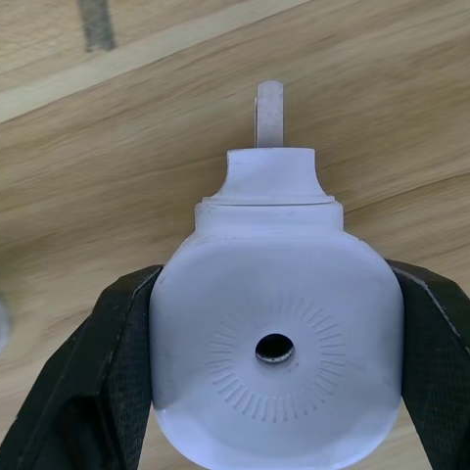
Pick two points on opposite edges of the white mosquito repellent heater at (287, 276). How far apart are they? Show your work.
Real span ≈ 5.1 cm
Endpoints: (159, 276), (395, 276)
Apparent span = 395 - 159 = 236 px
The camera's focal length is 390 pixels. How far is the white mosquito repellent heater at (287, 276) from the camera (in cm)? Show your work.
Distance = focal length × real span / apparent span = 390 × 5.1 / 236 = 8.4 cm
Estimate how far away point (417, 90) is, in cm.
11.3
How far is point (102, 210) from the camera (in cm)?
12.0
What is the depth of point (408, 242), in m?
0.122
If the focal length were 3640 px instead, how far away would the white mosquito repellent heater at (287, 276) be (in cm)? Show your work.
Distance = focal length × real span / apparent span = 3640 × 5.1 / 236 = 78.7 cm
